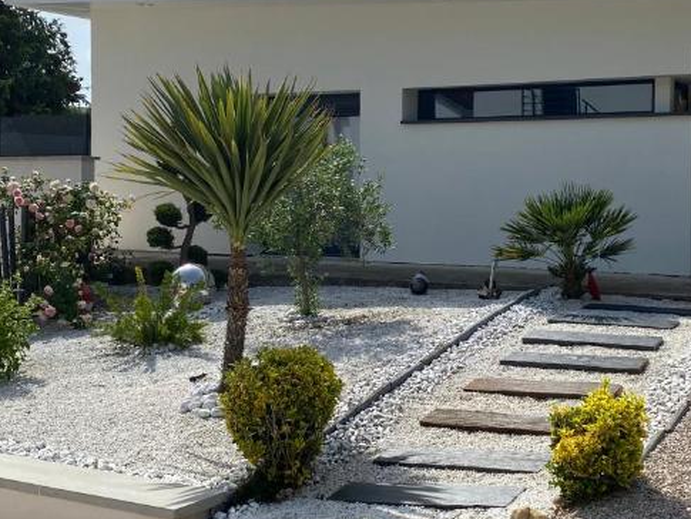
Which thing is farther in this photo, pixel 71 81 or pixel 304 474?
pixel 71 81

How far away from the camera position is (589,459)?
18.6 feet

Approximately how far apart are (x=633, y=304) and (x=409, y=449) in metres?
3.99

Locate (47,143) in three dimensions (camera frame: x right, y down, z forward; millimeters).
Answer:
(-3471, -1361, 14046)

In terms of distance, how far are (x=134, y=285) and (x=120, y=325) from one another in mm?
3018

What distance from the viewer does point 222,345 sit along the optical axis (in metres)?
9.70

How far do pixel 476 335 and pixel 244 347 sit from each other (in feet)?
6.48

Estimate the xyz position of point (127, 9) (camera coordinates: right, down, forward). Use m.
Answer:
(-2.66, -3.06, 14.57)

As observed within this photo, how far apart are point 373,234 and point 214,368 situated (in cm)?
223

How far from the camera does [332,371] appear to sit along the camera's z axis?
662cm

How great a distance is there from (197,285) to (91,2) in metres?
5.03

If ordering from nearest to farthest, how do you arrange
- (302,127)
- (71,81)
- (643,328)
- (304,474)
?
(304,474), (302,127), (643,328), (71,81)

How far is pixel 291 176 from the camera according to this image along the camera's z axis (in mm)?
7706

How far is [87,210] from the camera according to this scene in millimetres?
11687

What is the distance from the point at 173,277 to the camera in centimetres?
1005

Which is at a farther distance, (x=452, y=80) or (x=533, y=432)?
(x=452, y=80)

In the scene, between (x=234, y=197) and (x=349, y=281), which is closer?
(x=234, y=197)

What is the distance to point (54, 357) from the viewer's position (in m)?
9.61

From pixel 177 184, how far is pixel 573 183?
5543 millimetres

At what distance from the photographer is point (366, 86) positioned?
1326 cm

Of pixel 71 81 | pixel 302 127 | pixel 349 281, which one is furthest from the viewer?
pixel 71 81

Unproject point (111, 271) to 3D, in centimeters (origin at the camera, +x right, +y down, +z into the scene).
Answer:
(-240, 12, 1240)

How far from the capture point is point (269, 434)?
6321mm
